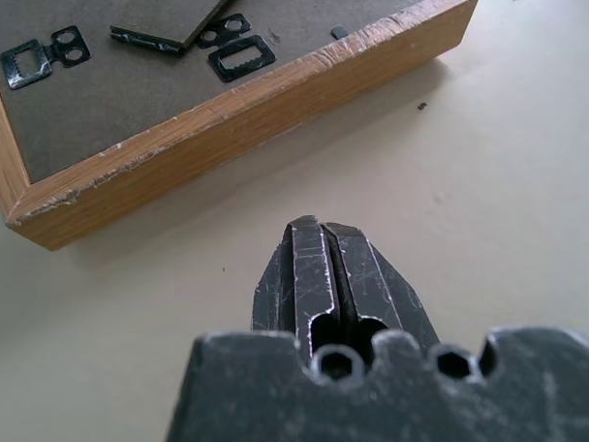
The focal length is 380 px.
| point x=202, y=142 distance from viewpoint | 12.4 cm |
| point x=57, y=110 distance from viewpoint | 13.1 cm |
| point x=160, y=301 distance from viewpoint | 12.1 cm |
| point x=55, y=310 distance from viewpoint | 12.1 cm |
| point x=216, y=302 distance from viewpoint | 12.0 cm |
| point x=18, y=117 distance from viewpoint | 13.0 cm |
